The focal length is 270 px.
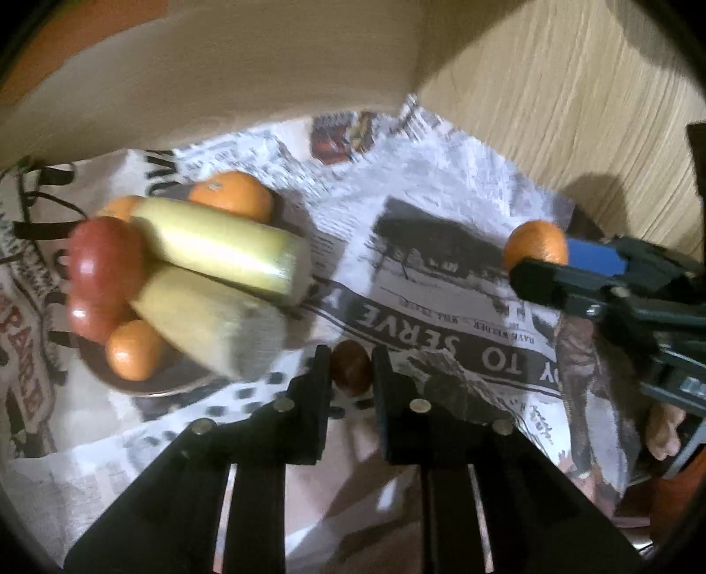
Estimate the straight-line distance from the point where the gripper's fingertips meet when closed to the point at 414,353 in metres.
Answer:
0.04

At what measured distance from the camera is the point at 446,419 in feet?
0.24

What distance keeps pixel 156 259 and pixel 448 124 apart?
34.7cm

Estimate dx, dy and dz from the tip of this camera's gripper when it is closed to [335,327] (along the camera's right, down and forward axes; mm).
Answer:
(-11, -10, 29)

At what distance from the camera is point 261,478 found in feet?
0.16

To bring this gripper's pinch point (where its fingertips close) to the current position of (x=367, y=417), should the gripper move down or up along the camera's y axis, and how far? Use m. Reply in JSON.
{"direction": "down", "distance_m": 0.033}

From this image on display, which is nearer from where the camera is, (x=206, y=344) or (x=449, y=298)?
(x=206, y=344)

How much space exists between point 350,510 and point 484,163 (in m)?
0.34

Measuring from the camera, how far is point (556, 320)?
0.17m

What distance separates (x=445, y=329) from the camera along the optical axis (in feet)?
0.54

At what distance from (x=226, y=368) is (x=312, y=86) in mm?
316

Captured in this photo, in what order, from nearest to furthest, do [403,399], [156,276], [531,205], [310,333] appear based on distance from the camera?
[403,399] < [156,276] < [310,333] < [531,205]

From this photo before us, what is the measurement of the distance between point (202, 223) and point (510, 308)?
20.0cm

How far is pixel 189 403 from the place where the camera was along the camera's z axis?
12.1cm

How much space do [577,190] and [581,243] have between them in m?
0.15

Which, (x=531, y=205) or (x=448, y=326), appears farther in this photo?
(x=531, y=205)

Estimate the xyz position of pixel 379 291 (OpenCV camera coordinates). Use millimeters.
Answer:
(17, 4, 180)

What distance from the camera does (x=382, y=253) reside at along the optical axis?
0.20 meters

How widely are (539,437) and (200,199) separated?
25.1 cm

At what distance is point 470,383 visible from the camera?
0.452 ft

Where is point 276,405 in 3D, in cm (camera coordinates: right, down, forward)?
(-2.5, 3.9, 7.9)

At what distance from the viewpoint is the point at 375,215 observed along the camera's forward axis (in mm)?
223

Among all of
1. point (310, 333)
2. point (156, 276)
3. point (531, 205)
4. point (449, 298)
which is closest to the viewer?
point (156, 276)

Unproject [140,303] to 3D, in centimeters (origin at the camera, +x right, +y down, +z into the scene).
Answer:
(-11.5, 1.0, 11.3)

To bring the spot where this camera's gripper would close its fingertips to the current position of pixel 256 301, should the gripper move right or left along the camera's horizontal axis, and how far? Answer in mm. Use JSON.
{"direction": "left", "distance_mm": 39}

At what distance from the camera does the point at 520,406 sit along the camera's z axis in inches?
4.76
